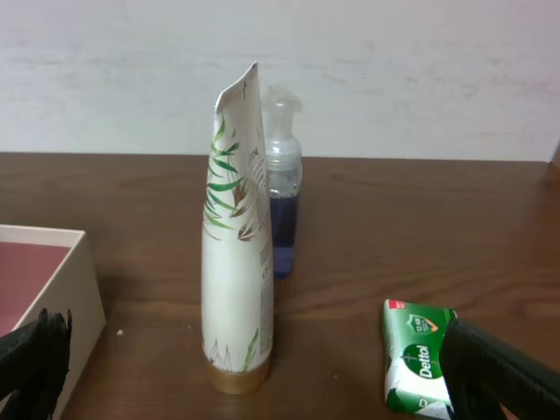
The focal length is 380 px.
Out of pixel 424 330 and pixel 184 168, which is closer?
pixel 424 330

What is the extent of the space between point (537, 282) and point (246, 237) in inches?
13.44

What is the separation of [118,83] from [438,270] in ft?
1.582

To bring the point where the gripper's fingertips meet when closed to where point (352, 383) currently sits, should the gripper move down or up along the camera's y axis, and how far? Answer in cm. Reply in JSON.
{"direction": "down", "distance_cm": 9.1}

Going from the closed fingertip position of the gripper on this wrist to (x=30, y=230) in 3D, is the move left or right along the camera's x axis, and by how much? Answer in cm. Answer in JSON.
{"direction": "left", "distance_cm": 16.0}

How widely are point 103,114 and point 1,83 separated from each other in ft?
0.469

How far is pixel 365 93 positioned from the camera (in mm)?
580

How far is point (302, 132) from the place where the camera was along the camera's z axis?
23.63 inches

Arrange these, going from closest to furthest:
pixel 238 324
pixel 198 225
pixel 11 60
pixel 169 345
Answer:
pixel 238 324 < pixel 169 345 < pixel 198 225 < pixel 11 60

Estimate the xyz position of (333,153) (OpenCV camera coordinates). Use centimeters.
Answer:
(8.6, -9.2, 62.6)

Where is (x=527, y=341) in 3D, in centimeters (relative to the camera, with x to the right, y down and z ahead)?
(20.6, 10.9, 32.7)

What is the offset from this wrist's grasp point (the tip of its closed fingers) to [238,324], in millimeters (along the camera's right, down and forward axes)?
(-18, 35, 133)

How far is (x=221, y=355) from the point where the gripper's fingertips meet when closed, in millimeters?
161

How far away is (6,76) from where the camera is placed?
505 mm

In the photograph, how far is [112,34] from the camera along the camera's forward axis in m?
0.495

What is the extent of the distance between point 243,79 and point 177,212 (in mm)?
310

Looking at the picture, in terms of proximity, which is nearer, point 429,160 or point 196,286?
point 196,286

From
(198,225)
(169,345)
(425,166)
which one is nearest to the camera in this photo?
(169,345)

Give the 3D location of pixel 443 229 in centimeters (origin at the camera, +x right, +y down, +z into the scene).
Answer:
(19.6, 2.3, 46.9)

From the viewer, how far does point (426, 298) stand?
1.189ft

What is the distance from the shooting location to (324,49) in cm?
54.0

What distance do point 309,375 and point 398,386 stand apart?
62 millimetres

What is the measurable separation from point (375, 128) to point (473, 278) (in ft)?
0.974

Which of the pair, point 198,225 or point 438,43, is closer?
point 198,225

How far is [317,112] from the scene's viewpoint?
1.925ft

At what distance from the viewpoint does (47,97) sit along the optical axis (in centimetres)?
52.6

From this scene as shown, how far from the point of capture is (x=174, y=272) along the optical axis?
0.362 meters
